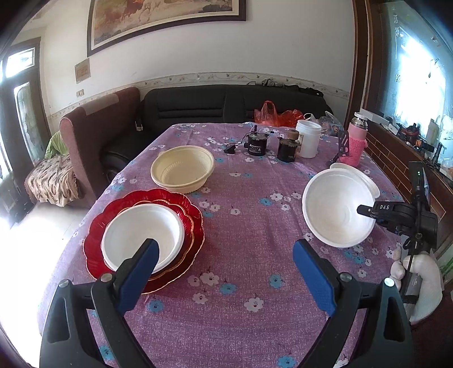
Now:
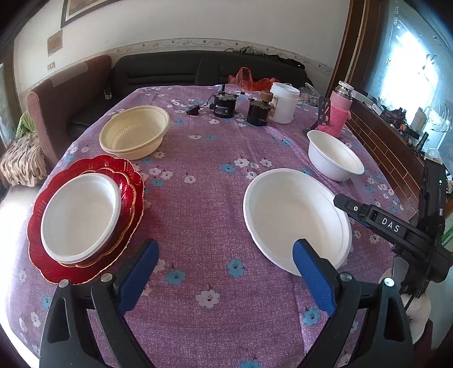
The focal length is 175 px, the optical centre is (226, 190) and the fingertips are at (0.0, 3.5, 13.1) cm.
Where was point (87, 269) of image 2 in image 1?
[150, 282]
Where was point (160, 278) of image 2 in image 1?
[215, 289]
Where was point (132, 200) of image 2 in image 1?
[190, 228]
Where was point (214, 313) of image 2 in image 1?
[259, 316]
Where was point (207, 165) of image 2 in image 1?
[248, 199]
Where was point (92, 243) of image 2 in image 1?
[159, 261]
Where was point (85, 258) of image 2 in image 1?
[152, 273]
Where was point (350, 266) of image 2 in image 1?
[367, 277]
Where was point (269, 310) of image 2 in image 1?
[302, 313]
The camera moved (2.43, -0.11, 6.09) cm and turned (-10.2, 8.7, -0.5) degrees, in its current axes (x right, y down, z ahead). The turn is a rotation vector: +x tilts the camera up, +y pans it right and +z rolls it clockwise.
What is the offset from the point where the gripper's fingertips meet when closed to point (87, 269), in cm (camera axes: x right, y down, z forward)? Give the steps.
In image 1: (150, 282)
Lens distortion: too large to triangulate
Estimated depth ≈ 12.8 cm
Right of the camera ≈ -14.8 cm
Down from the camera ≈ 8.4 cm
From the fingertips = (right, down, depth) − fingertips = (-14.8, 8.4, 12.8) − (0.0, 3.5, 13.1) = (-14.8, 4.9, -0.3) cm
Is that point where the fingertips would close? no
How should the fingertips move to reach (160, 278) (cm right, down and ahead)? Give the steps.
In image 1: (215, 289)
Lens distortion: too large to triangulate
Estimated depth ≈ 17.1 cm
Right of the camera ≈ -7.5 cm
Down from the camera ≈ 10.0 cm
From the fingertips = (right, down, depth) − fingertips = (-7.5, 10.0, 17.1) − (0.0, 3.5, 13.1) = (-7.5, 6.5, 4.0) cm
Is that point where the fingertips would close? no
